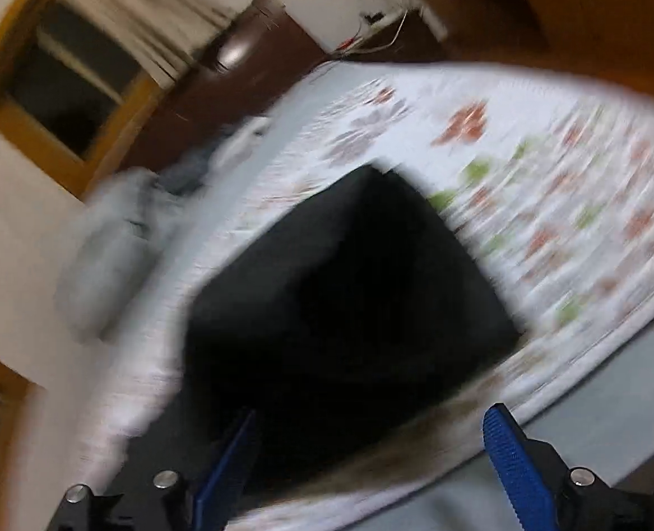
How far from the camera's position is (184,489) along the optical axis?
0.066 meters

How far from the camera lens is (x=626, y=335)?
0.110 m

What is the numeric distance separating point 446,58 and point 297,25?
829mm

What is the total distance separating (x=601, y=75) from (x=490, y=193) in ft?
4.088

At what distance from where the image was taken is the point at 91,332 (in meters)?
1.334

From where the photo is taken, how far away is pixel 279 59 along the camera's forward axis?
167.6 centimetres

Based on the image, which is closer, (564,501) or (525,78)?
(564,501)

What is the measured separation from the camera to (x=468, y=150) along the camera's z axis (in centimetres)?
27.6

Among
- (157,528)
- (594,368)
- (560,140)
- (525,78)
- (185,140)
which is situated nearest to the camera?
(157,528)

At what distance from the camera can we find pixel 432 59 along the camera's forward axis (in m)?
1.548

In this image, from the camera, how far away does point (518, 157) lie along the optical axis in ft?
0.744

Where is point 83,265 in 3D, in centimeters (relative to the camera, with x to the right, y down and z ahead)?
(-107.2, -4.7, 124.2)

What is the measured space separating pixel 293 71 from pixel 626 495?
203.7cm

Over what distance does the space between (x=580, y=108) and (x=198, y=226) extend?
3.404 ft

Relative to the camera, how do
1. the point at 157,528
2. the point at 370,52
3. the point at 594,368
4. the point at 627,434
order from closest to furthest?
the point at 157,528
the point at 627,434
the point at 594,368
the point at 370,52

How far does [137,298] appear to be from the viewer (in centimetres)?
133.4

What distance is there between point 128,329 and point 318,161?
3.345ft

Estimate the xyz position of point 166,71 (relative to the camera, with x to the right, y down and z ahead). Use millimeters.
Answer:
(-931, -1118, 1579)

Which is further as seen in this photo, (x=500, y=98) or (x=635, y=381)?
(x=500, y=98)

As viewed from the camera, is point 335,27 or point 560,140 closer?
point 560,140

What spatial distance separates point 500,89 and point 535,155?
0.153 meters

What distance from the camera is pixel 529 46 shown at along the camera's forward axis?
4.184ft

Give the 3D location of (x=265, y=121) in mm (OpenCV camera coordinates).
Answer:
(-262, -592, 1319)
